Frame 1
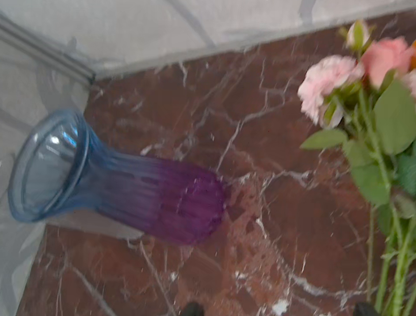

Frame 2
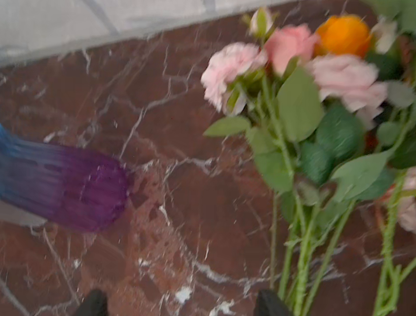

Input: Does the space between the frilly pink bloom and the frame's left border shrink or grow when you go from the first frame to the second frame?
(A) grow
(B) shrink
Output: B
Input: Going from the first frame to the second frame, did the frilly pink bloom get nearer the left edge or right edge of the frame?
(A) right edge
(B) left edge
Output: B
